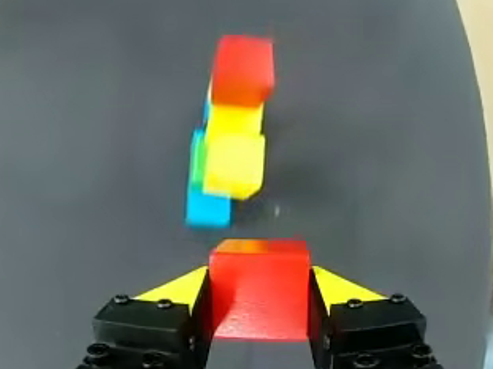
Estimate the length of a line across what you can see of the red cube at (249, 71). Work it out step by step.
True span: about 3.2 cm
Edge pixels: (213, 71), (273, 71)
Span in the image = 273 - 213 = 60 px
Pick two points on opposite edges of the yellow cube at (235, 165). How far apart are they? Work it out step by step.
True span: about 3.2 cm
Edge pixels: (206, 164), (263, 167)
Span in the image = sqrt((263 - 206)^2 + (167 - 164)^2) = 57 px
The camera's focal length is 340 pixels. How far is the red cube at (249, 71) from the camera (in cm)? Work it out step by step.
Depth = focal length * true span / span in the image = 340 * 3.2 / 60 = 18.1 cm
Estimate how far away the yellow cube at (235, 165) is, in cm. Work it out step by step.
Depth = focal length * true span / span in the image = 340 * 3.2 / 57 = 19.1 cm
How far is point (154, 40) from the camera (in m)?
0.297
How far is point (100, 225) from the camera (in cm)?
23.3
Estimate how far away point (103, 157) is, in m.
0.250
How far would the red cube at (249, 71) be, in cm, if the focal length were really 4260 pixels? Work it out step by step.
Depth = focal length * true span / span in the image = 4260 * 3.2 / 60 = 227.2 cm
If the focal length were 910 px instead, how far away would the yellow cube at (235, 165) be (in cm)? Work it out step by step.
Depth = focal length * true span / span in the image = 910 * 3.2 / 57 = 51.1 cm
